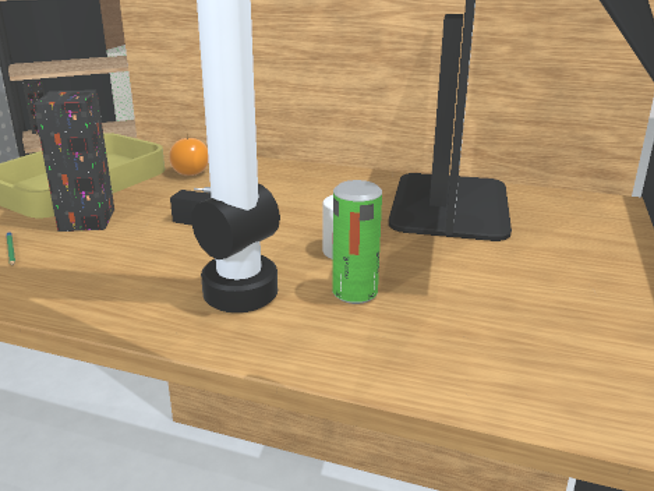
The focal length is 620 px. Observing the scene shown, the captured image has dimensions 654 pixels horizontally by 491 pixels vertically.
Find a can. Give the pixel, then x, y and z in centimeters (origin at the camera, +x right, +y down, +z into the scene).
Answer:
(356,240), at (3.1, -0.5, 67.8)

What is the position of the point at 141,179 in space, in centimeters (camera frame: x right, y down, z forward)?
(-31.8, -11.3, 105.3)

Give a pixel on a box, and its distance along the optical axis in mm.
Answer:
(75, 159), 835 mm

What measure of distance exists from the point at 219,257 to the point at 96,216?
29.7 centimetres

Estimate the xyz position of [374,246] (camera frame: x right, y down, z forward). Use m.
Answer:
(0.052, 0.001, 0.690)

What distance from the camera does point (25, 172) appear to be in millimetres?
1050

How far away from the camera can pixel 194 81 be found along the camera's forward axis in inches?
53.49

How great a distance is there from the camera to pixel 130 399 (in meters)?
1.96

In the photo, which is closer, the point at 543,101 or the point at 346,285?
the point at 346,285

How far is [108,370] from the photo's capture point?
2079mm

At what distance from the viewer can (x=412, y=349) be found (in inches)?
25.40

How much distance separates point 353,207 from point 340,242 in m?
0.05

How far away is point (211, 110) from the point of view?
613mm

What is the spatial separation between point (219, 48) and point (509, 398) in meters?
0.42

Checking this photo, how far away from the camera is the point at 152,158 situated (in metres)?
1.06

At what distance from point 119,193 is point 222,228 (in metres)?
0.43

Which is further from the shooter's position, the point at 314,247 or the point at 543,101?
the point at 543,101

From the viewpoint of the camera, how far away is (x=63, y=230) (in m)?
0.88

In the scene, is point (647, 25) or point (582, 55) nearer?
point (647, 25)

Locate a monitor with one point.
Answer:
(474, 194)
